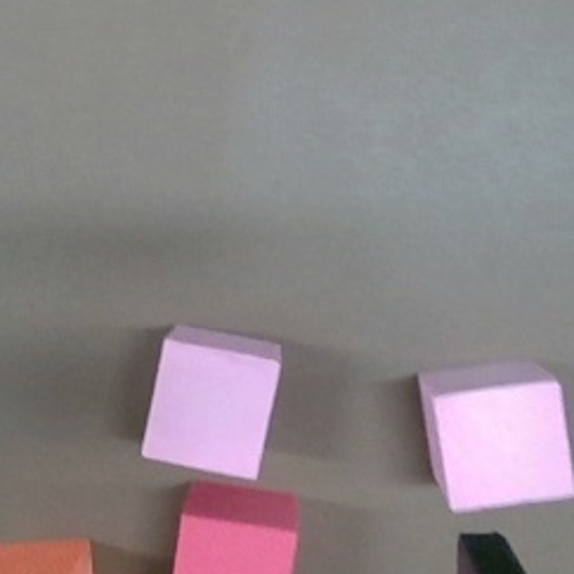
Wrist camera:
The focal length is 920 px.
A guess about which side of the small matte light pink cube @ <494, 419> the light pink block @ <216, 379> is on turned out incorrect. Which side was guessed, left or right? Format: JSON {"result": "right"}
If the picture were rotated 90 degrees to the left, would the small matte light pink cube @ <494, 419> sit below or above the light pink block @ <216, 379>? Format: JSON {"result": "above"}
